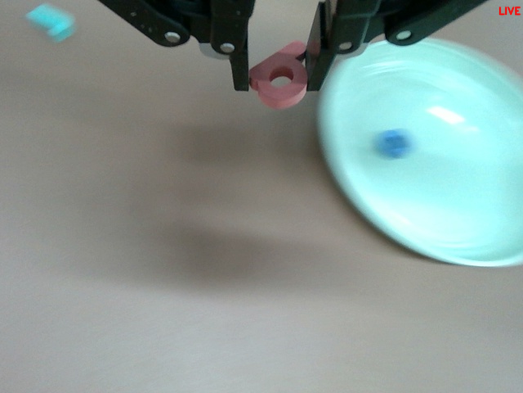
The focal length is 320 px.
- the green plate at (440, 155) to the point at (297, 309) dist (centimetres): 17.4
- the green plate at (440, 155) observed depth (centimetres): 26.0
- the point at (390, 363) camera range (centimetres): 20.0
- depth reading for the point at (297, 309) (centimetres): 20.4
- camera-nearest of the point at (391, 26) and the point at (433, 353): point at (391, 26)
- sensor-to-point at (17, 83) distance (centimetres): 23.6
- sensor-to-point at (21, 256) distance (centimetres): 19.3
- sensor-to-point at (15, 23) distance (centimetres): 25.5
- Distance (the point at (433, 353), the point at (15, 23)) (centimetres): 39.8
